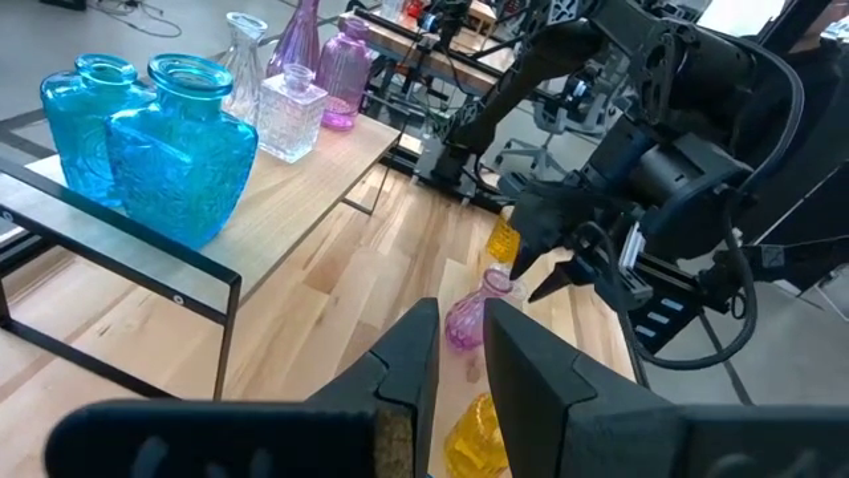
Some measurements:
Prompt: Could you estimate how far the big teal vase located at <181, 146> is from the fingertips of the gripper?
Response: 0.228 m

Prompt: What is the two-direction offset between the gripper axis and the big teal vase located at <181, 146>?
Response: left by 0.158 m and up by 0.022 m

